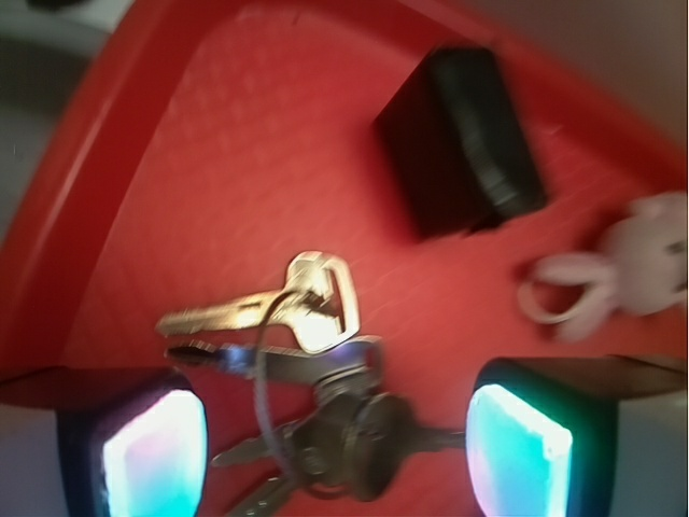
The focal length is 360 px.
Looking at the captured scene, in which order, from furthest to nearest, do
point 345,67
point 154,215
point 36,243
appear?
1. point 345,67
2. point 154,215
3. point 36,243

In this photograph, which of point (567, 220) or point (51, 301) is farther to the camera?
point (567, 220)

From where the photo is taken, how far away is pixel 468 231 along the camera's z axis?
101 mm

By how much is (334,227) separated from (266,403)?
0.187 ft

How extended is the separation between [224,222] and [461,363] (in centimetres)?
9.1

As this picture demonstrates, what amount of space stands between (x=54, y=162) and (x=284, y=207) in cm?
6.2

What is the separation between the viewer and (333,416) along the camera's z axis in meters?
0.100

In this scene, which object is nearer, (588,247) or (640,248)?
(640,248)

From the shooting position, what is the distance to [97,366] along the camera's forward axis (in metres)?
0.092

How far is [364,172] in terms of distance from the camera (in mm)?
121

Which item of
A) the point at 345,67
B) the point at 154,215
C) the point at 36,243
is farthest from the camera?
the point at 345,67

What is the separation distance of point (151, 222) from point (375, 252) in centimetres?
6.9

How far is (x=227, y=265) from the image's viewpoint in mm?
105

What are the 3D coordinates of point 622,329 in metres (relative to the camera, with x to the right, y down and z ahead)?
(0.127, 0.028, 0.143)

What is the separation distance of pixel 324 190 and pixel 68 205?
0.072m

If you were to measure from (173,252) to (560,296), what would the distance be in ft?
0.455

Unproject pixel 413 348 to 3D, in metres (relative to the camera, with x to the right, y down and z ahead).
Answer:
(0.028, 0.028, 0.116)

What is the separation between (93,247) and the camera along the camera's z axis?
94mm

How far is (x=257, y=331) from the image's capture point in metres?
0.104

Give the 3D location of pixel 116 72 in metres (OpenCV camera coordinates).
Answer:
(-0.058, -0.052, 0.092)

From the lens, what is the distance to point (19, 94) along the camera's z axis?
0.111 m

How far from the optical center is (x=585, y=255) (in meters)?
0.124

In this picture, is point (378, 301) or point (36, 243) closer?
point (36, 243)
